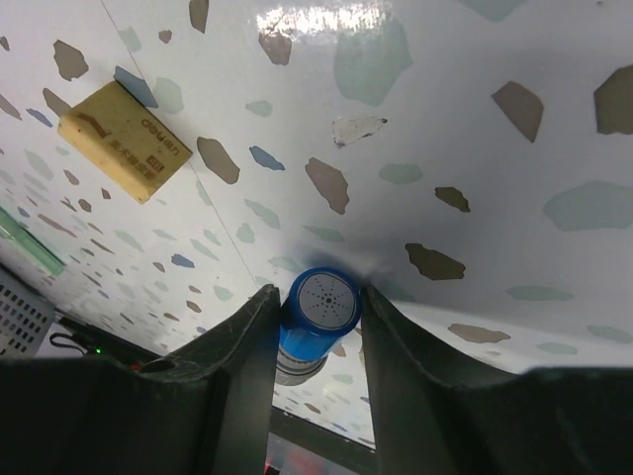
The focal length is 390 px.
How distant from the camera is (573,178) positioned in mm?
81

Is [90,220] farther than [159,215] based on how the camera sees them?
Yes

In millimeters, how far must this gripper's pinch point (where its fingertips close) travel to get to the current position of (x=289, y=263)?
20

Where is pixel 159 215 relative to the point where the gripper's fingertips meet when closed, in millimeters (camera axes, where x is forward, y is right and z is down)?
(29, -74, -31)

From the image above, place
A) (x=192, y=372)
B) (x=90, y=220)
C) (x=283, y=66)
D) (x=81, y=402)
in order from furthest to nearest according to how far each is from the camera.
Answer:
(x=90, y=220), (x=283, y=66), (x=192, y=372), (x=81, y=402)

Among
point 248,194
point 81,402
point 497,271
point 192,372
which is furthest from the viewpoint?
point 248,194

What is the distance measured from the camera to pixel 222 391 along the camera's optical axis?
6.4cm

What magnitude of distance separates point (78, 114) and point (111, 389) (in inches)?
4.03

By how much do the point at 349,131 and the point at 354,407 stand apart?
0.23m

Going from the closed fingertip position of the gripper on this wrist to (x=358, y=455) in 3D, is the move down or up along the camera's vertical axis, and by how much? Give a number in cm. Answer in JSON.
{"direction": "down", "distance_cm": 18.8}

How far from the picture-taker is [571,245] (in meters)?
0.09

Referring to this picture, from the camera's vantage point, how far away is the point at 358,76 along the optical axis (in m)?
0.09

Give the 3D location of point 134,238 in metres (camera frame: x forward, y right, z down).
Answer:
(0.215, -0.106, -0.002)

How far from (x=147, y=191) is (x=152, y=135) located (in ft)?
0.06

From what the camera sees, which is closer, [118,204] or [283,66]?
[283,66]

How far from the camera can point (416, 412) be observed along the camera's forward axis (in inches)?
2.44

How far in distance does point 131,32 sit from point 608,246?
0.13 m

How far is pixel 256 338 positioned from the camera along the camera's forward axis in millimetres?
95

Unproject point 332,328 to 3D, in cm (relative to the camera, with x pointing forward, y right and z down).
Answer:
(13.8, 0.3, 3.0)

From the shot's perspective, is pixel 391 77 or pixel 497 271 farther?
pixel 497 271

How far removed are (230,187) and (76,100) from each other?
0.210ft

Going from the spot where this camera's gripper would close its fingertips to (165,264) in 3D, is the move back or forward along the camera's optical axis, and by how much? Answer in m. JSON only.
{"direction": "forward", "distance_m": 0.074}

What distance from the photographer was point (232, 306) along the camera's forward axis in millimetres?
226

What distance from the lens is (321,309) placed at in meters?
0.14

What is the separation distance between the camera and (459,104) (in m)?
0.08

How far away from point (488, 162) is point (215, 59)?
0.234 feet

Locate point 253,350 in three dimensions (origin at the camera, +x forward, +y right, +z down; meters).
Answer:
(0.091, -0.016, 0.025)
